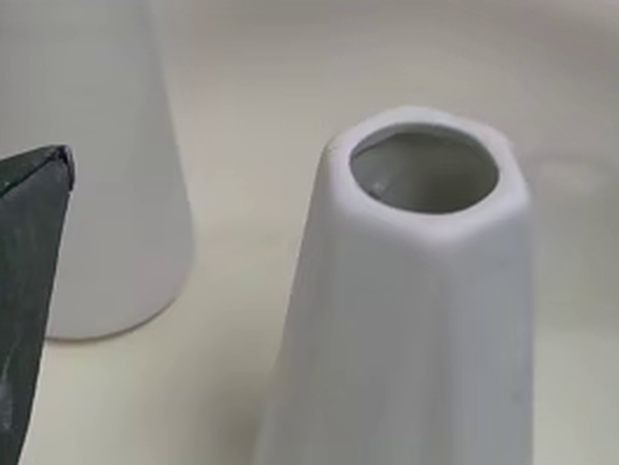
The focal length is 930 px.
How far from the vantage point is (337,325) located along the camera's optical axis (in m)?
0.19

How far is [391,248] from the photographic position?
0.585 ft

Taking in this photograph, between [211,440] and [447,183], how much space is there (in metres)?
0.14

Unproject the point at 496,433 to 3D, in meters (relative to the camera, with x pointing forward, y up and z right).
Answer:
(0.211, -0.044, 0.041)

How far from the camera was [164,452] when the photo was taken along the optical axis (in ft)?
0.98

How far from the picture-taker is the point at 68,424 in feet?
1.00

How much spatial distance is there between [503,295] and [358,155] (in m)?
0.04

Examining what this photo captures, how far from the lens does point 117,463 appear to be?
11.64 inches

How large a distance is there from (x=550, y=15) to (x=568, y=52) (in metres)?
0.04

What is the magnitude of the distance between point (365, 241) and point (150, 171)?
140 millimetres

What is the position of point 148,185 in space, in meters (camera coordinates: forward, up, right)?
(0.305, 0.016, -0.053)

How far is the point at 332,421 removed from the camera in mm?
207

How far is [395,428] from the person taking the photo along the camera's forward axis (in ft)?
0.66

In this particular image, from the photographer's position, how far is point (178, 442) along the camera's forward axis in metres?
0.30

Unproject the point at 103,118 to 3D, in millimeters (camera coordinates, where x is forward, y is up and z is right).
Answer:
(278, 35, -63)

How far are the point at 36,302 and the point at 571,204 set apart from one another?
0.33 metres

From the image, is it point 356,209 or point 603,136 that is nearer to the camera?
point 356,209

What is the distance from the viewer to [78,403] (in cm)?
31.2

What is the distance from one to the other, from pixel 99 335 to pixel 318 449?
134mm

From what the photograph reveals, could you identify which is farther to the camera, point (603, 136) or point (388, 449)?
point (603, 136)
